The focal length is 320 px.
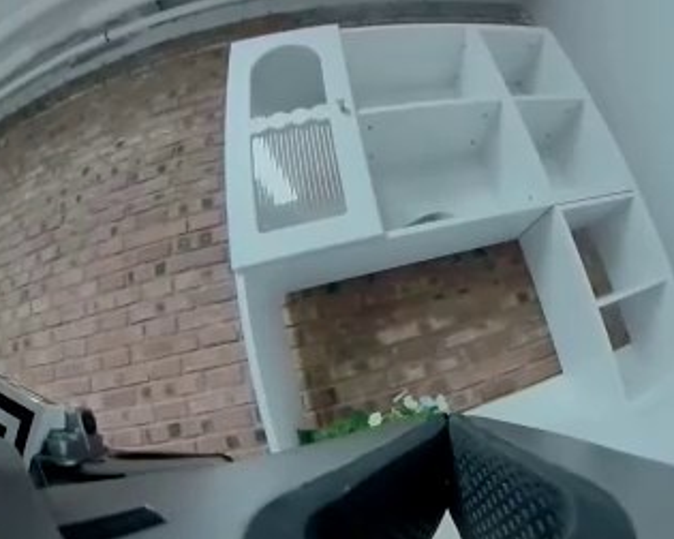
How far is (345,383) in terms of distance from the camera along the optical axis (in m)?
0.876

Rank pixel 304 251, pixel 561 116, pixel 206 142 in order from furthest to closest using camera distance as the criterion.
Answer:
pixel 206 142, pixel 561 116, pixel 304 251

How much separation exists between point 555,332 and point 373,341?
504 millimetres

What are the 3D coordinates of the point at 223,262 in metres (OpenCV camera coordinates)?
(-0.339, -0.021, 1.008)

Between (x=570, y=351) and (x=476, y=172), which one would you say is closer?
(x=570, y=351)

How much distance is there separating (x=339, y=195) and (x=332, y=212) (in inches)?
1.53

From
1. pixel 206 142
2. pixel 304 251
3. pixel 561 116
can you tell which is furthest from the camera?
pixel 206 142

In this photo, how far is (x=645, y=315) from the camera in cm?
60.8

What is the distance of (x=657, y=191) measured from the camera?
70.1 cm

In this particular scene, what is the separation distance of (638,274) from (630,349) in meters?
0.251

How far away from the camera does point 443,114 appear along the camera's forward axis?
2.453 feet

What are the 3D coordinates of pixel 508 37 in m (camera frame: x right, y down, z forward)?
(0.489, -0.759, 0.793)

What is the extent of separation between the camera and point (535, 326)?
2.723 ft

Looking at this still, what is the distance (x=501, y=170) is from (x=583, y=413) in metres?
0.693

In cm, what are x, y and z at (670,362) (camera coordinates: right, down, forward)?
(84.1, 26.6, 52.8)

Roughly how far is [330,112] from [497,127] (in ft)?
1.478

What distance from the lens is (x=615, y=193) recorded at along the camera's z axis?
60.1 centimetres

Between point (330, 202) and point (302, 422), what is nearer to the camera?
point (330, 202)

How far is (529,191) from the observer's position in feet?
2.261

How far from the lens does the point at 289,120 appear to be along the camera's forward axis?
0.724 m

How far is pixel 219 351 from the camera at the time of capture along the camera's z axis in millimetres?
944

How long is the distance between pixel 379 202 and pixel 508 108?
1.450ft

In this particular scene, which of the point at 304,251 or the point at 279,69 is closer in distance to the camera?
the point at 304,251
